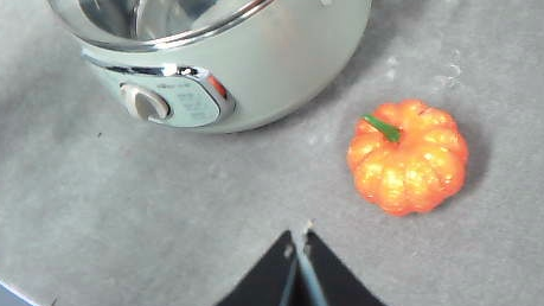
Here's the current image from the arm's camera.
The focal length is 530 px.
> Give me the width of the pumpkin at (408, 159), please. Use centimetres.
It measures about 8.1 cm.
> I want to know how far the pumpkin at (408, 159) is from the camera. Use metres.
0.363 m from the camera.
